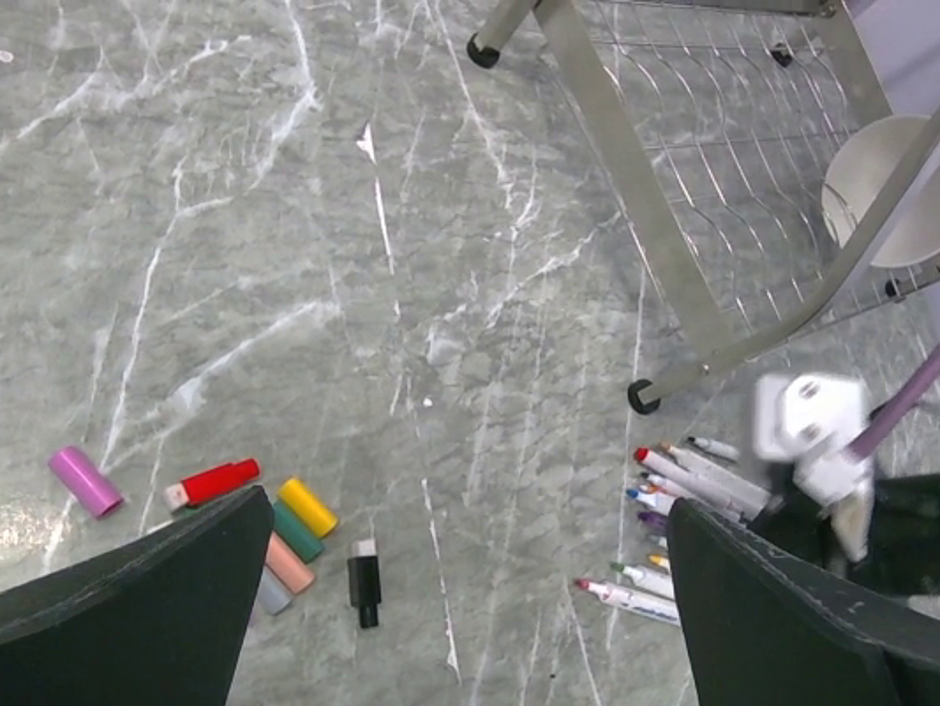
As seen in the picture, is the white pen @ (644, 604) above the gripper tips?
no

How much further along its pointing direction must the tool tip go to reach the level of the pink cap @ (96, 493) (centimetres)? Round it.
7

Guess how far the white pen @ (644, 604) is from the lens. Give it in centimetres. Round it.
41

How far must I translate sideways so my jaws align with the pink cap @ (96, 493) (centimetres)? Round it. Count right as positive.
-16

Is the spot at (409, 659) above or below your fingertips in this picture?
below

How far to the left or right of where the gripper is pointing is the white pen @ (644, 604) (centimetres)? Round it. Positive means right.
9

